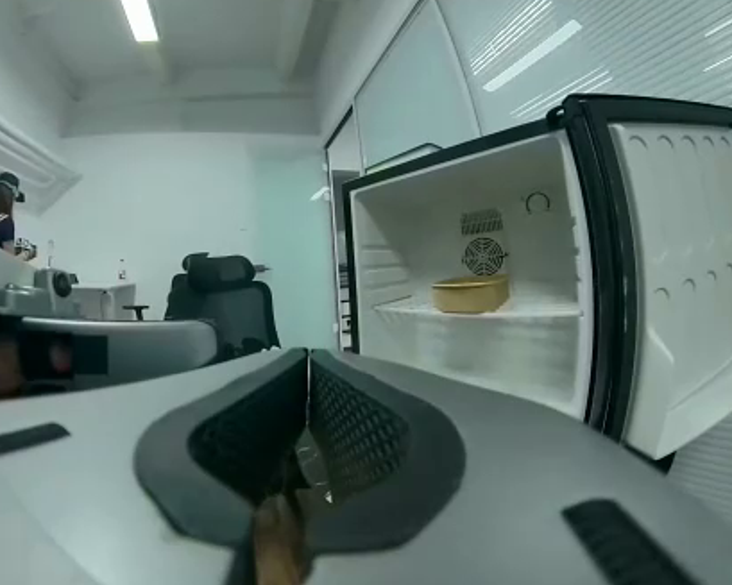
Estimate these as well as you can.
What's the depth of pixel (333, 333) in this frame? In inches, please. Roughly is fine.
Looks like 111 in.
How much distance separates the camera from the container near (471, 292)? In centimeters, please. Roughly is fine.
Close to 44 cm.
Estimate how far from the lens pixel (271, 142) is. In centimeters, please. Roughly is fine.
236 cm or so.
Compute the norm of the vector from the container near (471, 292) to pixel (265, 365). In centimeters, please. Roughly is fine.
Around 40 cm, point to point.
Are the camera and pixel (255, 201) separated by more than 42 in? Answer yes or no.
Yes
